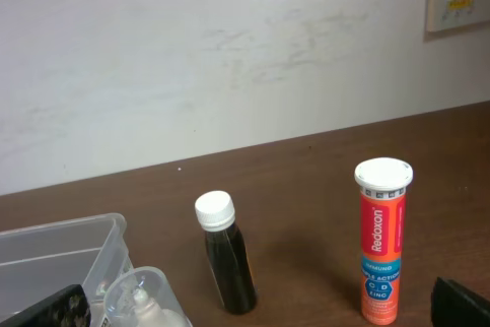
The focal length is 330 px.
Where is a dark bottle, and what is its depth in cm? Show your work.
Position in the image: (214, 204)
Opposite edges: (208, 257), (245, 247)
Span in the image = sqrt((245 - 208)^2 + (257 - 247)^2) = 38 px
Actual span ≈ 3.2 cm
Distance from the camera = focal length * actual span / span in the image = 330 * 3.2 / 38 = 27.8 cm
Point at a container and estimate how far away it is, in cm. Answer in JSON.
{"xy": [383, 174], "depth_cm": 20.3}
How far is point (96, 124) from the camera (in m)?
0.631
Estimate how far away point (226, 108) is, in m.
0.636
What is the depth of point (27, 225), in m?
0.530
